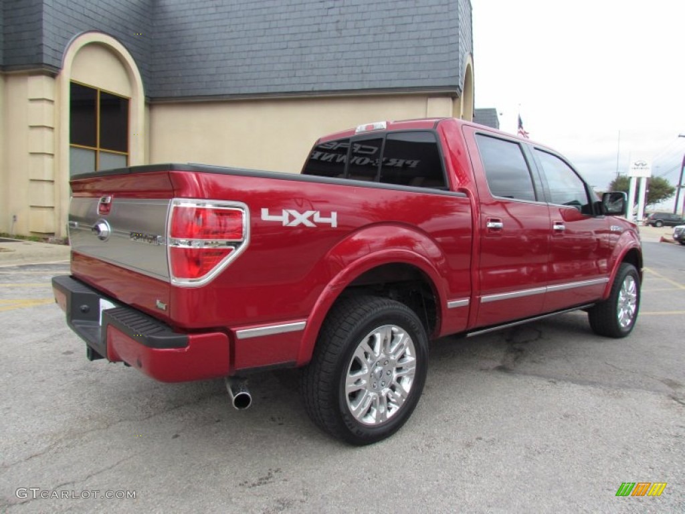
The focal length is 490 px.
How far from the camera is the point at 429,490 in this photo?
2477 millimetres

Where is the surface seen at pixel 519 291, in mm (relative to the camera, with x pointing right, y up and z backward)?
(1398, -272, -3863)

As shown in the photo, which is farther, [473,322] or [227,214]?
[473,322]

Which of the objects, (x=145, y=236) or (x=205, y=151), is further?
(x=205, y=151)

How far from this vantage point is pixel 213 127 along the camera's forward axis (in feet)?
43.8

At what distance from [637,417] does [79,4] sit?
13.4 m

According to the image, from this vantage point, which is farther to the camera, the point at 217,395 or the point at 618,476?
the point at 217,395

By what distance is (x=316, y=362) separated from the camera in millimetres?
2641

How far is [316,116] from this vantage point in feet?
40.6

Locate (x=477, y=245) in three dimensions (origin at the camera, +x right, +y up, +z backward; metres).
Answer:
(0.95, 0.08, -3.43)

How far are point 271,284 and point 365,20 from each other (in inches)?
441

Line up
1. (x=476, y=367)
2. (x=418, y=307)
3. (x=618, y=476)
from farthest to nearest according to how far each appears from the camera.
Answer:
(x=476, y=367)
(x=418, y=307)
(x=618, y=476)

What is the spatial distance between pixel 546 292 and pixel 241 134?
1062 cm

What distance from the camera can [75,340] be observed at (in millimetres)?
4605

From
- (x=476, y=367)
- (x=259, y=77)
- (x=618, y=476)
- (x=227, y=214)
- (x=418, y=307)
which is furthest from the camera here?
(x=259, y=77)

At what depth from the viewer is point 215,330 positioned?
7.37 ft

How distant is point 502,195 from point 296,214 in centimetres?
198

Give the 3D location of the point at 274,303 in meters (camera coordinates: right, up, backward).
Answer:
(-0.33, -0.23, -2.38)

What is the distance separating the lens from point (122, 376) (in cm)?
380

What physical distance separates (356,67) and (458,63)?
242cm

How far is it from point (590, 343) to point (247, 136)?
10320 mm

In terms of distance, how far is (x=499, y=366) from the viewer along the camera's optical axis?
4.35m

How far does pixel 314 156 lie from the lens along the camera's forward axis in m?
4.71
